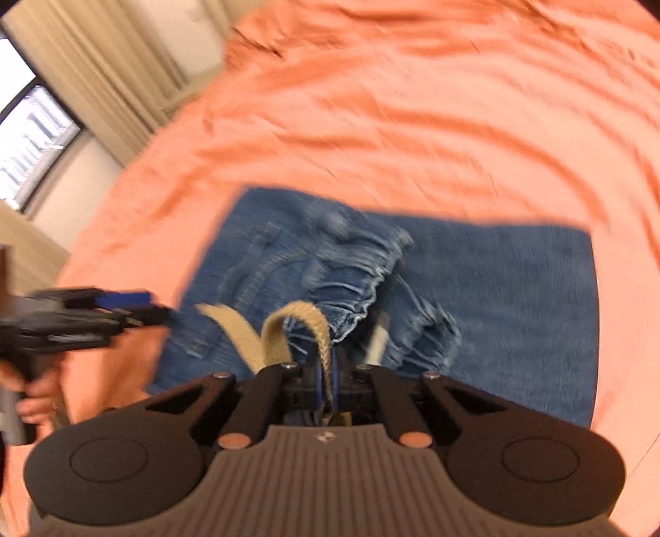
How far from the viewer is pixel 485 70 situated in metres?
0.374

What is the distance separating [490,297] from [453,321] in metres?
0.039

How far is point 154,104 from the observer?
1.220 m

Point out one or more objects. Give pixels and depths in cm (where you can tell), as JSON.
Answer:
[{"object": "folded blue jeans", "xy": [495, 298], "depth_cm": 22.4}, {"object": "orange bedsheet", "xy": [413, 124], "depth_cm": 36.7}, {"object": "tan drawstring", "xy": [301, 310]}]

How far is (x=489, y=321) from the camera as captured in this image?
0.721 feet

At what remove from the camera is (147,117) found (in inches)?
47.25

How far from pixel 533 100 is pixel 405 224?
299mm

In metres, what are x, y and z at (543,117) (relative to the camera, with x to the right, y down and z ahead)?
(0.287, -0.211, 0.288)

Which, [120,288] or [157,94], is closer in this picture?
[120,288]

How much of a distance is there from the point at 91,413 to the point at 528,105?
781mm

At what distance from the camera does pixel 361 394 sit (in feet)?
0.291

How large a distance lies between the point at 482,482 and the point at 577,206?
12.25 inches

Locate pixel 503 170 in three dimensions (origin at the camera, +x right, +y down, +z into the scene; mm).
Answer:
(194, -118, 281)

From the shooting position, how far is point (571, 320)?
0.616ft

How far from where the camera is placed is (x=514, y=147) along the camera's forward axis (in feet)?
0.944

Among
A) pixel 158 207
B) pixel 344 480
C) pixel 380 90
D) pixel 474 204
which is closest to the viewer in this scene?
pixel 344 480

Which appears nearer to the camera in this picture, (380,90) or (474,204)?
(474,204)

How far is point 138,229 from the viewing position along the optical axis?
1.632 ft
